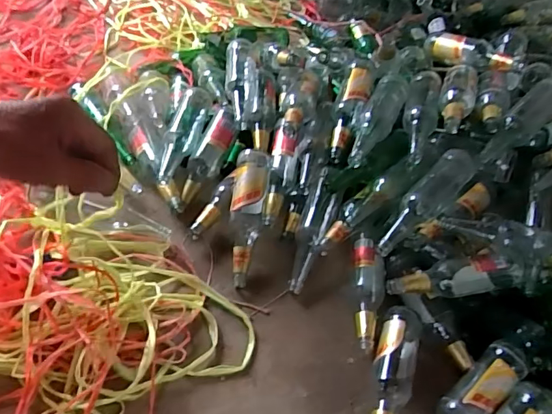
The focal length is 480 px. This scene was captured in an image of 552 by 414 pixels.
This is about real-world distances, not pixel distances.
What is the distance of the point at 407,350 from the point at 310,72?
26.82 inches

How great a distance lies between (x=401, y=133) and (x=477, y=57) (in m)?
0.296

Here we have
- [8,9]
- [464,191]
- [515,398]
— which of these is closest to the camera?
[515,398]

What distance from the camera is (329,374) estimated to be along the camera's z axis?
2.721 feet

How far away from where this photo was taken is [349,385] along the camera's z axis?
820 millimetres

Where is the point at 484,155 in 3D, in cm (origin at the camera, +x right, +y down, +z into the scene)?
(41.8, -10.2, 95.7)

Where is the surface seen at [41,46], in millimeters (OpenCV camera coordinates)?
(-607, -415, 1235)

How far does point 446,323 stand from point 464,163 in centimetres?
30.9

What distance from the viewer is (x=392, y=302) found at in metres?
0.891

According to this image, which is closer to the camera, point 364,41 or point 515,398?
point 515,398

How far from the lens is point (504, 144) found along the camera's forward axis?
963mm

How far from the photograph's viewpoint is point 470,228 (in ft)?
2.895

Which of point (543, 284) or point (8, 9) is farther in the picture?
point (8, 9)

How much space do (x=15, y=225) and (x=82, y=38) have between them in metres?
0.751

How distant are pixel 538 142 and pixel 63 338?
1006 mm

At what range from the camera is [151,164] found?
1017mm

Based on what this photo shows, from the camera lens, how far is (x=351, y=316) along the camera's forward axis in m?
0.914

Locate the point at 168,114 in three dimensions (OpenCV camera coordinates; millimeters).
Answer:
(-246, -213, 1097)

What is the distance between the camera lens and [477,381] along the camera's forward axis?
2.558 feet

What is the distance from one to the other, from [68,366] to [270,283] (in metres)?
0.371

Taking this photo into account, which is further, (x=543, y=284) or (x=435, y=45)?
(x=435, y=45)

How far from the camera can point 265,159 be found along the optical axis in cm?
97.2

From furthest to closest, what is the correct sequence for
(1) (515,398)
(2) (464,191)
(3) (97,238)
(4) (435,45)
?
(4) (435,45) > (2) (464,191) > (3) (97,238) > (1) (515,398)
